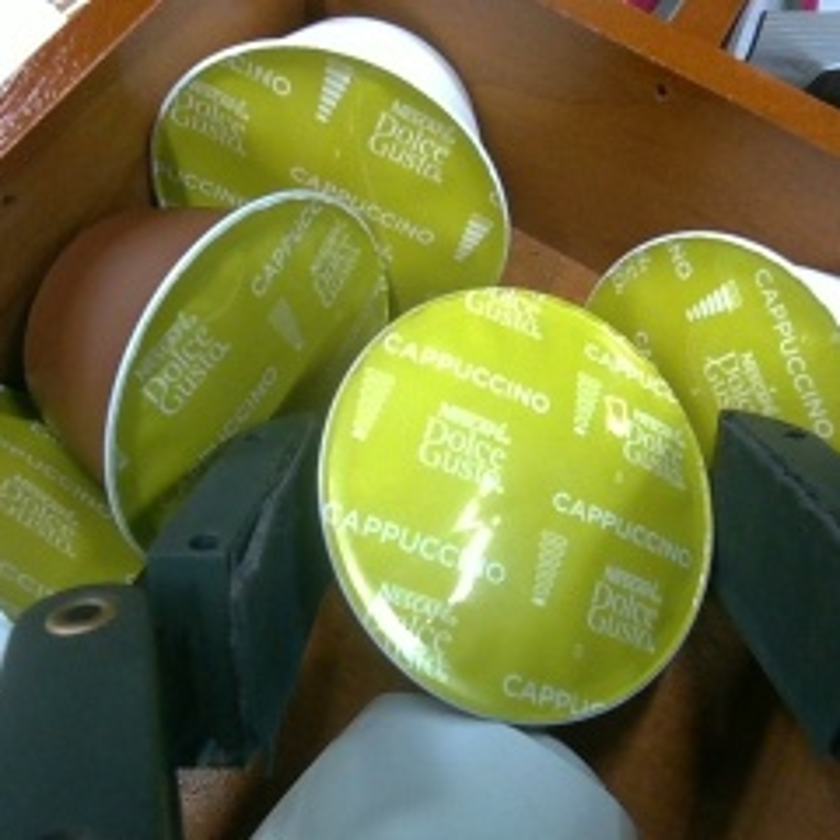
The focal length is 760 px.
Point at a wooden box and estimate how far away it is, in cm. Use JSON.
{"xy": [652, 141], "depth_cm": 11.2}
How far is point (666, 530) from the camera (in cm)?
8.2
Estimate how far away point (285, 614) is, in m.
0.077
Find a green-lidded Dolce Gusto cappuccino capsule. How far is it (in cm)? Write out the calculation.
Pixel: (519, 516)
Endpoints: (514, 292), (514, 722)
Size in the image = 722 − 292 = 430 px
Physical size ≈ 4.7 cm
Distance = focal length × physical size / size in the image = 760 × 4.7 / 430 = 8.3 cm
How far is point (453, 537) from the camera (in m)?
0.077
